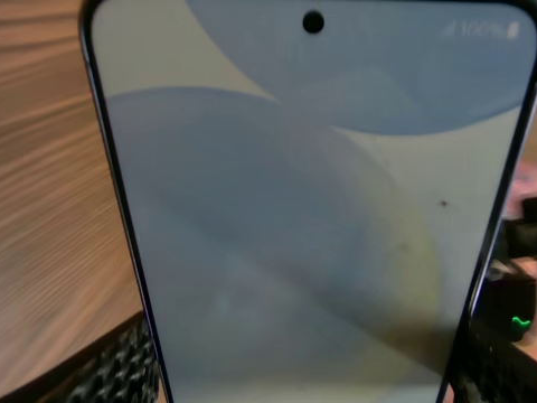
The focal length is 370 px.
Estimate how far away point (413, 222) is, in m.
0.07
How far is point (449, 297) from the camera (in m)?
0.08
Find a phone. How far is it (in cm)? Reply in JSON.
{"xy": [316, 121], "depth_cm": 6.2}
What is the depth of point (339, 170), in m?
0.07
